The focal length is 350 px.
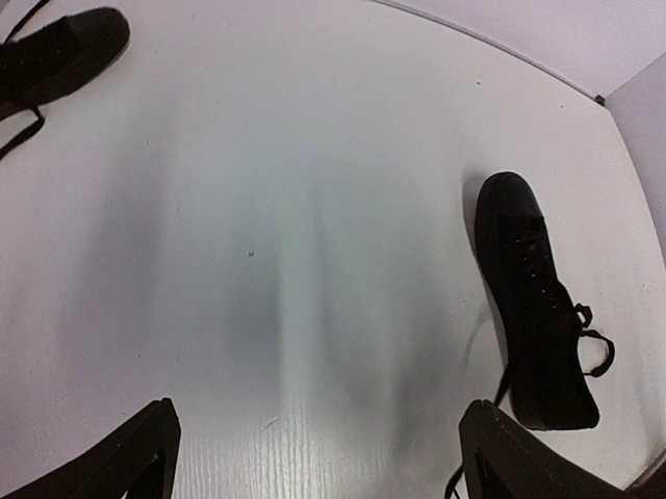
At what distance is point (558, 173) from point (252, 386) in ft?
1.502

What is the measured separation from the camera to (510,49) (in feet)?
1.676

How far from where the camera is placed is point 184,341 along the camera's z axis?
215mm

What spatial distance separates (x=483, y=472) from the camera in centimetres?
7.9

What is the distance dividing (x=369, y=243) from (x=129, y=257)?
0.182 meters

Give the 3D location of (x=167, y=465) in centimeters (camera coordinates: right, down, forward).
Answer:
(-4.6, 6.5, 8.2)

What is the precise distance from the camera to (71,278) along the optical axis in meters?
0.203

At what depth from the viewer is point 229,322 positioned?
229 millimetres

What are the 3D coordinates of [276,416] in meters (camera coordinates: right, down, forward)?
(-0.032, 0.116, 0.217)

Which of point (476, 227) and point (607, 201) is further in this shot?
point (607, 201)

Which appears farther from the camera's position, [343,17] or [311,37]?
[343,17]

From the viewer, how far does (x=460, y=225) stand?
0.317 m

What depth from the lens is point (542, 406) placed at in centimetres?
24.1

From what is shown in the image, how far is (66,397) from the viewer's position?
0.578 feet

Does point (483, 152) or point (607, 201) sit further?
point (607, 201)

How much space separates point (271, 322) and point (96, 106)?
23.6 cm

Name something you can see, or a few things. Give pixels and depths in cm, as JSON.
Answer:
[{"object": "smooth white table", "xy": [313, 208], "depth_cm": 27.6}]

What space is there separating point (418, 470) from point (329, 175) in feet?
0.821
